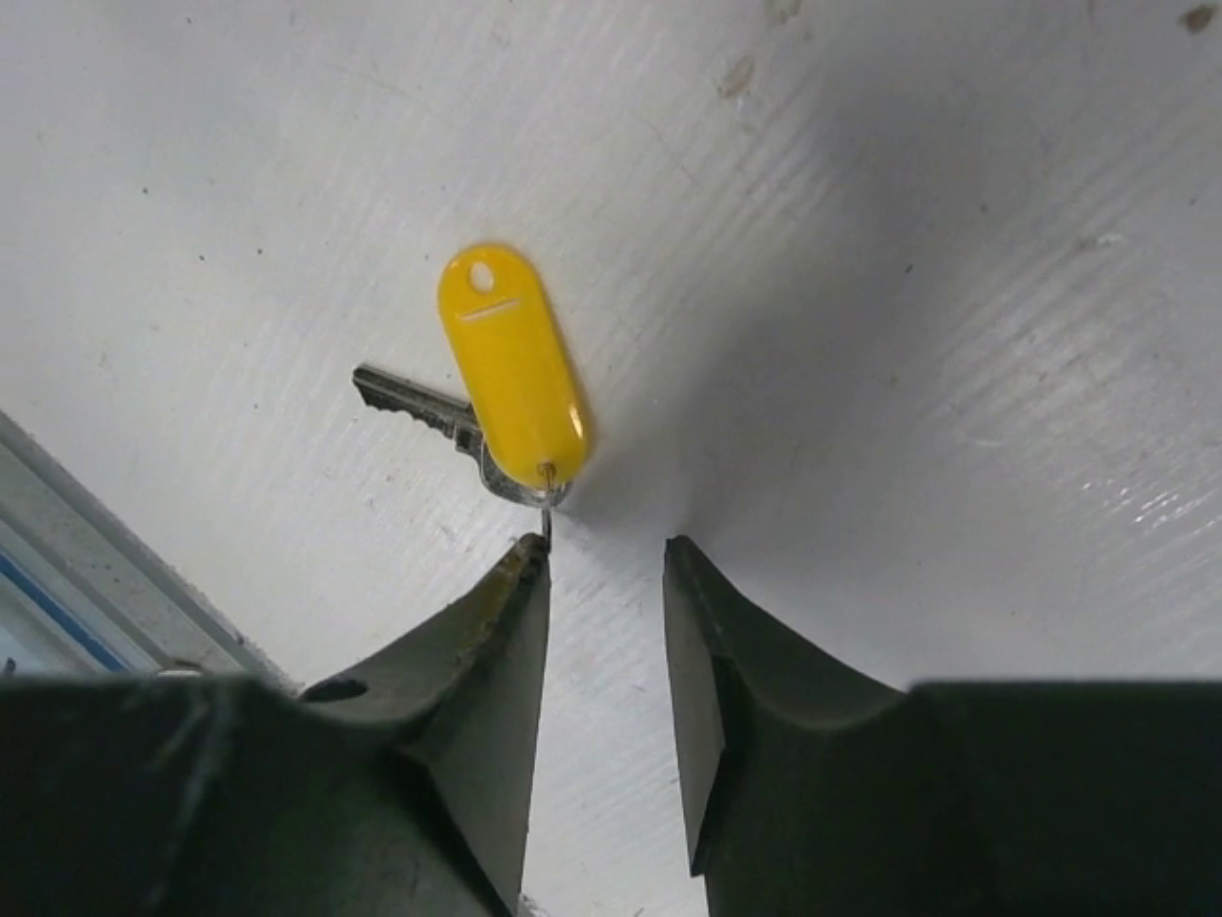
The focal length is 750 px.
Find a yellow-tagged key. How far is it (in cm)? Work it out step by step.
Position in the image: (493, 310)
Edge pixels: (465, 383), (563, 349)
Size in pixels = sqrt((563 - 465)**2 + (383 - 349)**2) = 104 px
Real size ~ 2.1 cm
Distance from the camera = focal length * real size / size in pixels = 750 * 2.1 / 104 = 15.1 cm
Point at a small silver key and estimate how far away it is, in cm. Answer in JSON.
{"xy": [447, 415], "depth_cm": 15.6}
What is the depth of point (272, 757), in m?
0.036
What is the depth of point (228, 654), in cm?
21.8
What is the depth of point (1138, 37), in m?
0.099
